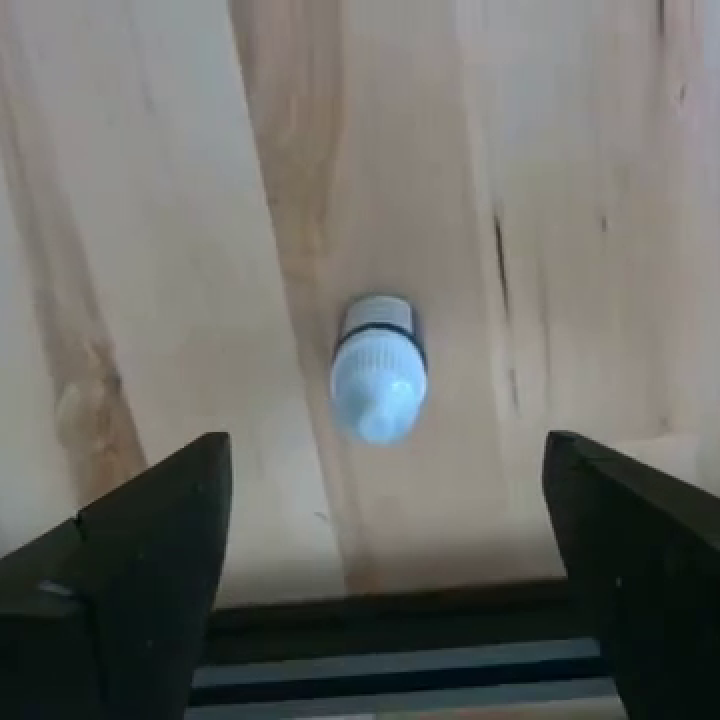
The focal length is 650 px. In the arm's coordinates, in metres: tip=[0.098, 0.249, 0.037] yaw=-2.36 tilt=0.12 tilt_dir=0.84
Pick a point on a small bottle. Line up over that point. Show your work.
Small bottle: at (377, 369)
Where the gripper would land: (410, 373)
Error right in the image ≈ -0.006 m
Error up in the image ≈ 0.016 m
Image right, in the arm's axes = (cos(yaw), sin(yaw)) = (cos(-2.36), sin(-2.36)) = (-0.710, -0.704)
Image up, in the arm's axes = (-sin(yaw), cos(yaw)) = (0.704, -0.710)
Move = error right * image right + error up * image up = -0.006 * (-0.710, -0.704) + 0.016 * (0.704, -0.710) = (0.016, -0.007) m
Goal = tip + move = (0.098, 0.249) + (0.016, -0.007) = (0.114, 0.242) m
Distance to move = sqrt(0.016^2 + (-0.007)^2) = 0.017 m
Lined up before the move (within 0.02 m)? 0.017 < 0.02, so yes
